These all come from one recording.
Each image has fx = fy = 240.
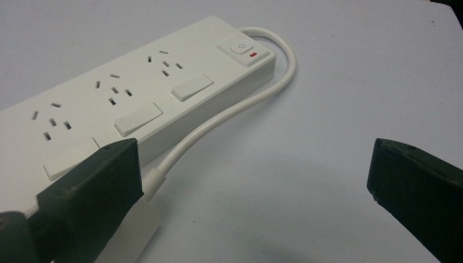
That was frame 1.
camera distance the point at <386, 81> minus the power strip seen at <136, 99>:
4.9 cm.
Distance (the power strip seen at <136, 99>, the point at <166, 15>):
15.9 cm.
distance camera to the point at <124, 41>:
25.0 cm.
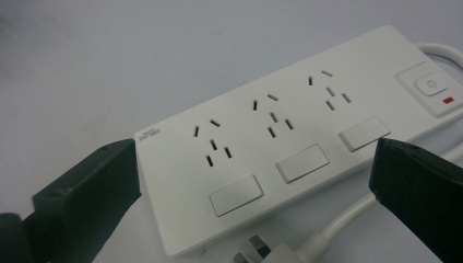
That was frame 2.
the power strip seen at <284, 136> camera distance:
15.3 cm.
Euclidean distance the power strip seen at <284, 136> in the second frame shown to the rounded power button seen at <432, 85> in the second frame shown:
10.4 cm.
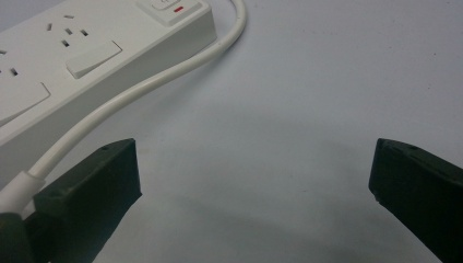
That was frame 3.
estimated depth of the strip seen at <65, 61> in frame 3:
13.7 cm.
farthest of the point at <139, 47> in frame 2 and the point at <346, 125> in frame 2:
The point at <139, 47> in frame 2.
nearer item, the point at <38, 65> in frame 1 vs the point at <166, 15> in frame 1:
The point at <38, 65> in frame 1.
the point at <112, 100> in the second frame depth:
21.2 cm.
